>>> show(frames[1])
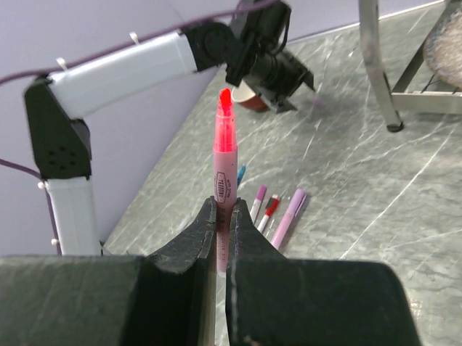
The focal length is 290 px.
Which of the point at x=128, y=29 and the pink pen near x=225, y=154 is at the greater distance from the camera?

The point at x=128, y=29

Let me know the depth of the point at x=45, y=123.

About 358 mm

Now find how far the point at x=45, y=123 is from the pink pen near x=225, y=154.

About 334 mm

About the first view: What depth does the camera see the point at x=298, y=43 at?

About 767 mm

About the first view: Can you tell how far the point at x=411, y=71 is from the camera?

About 409 mm

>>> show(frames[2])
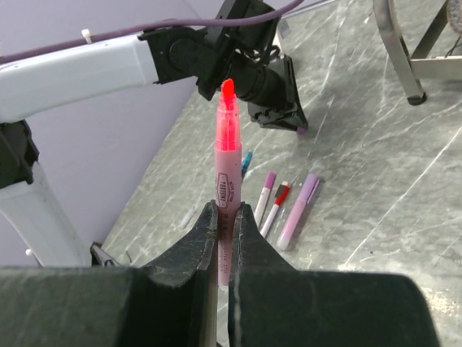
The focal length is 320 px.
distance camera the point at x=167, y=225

About 670 mm

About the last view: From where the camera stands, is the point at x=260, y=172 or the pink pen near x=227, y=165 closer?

The pink pen near x=227, y=165

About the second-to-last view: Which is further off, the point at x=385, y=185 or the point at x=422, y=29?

The point at x=422, y=29

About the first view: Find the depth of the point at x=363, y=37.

About 340 mm

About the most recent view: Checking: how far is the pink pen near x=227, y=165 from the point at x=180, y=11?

About 952 mm

